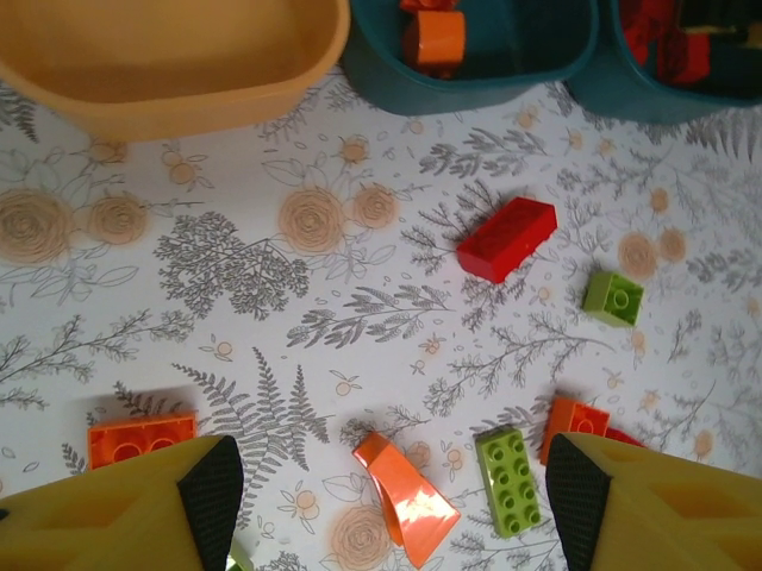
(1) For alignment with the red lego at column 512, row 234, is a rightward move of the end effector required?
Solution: yes
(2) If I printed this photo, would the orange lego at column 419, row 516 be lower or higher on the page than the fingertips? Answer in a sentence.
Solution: The orange lego at column 419, row 516 is lower in the photo.
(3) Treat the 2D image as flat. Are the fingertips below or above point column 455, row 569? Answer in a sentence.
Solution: The fingertips appear above point column 455, row 569 in the 2D image.
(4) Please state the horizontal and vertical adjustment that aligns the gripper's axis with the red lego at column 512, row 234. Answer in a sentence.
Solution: The in-plane displacement from the gripper axis to the red lego at column 512, row 234 amounts to 7.8 centimetres right and 2.7 centimetres down.
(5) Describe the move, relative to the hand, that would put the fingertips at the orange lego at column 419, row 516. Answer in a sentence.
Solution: I'd say 1.7 centimetres right, 15.6 centimetres down and 10.6 centimetres forward.
